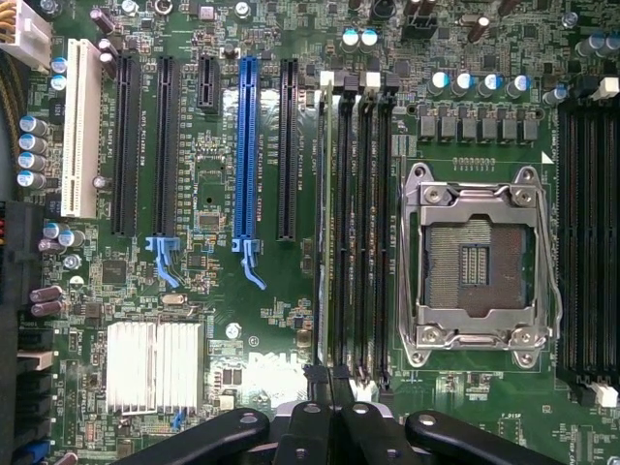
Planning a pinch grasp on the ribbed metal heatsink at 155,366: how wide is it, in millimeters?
A grasp on the ribbed metal heatsink at 155,366 requires a jaw opening of about 46 millimeters.
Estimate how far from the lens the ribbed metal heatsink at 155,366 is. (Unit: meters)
The ribbed metal heatsink at 155,366 appears at a camera distance of 0.186 meters.
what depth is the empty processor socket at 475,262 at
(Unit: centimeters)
From the viewpoint of this photo, the empty processor socket at 475,262 is 19.5 centimeters away.
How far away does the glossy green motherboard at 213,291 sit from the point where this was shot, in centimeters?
The glossy green motherboard at 213,291 appears at a camera distance of 19.6 centimeters.
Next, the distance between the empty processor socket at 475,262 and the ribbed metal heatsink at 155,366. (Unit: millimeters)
The distance from the empty processor socket at 475,262 to the ribbed metal heatsink at 155,366 is 169 millimeters.
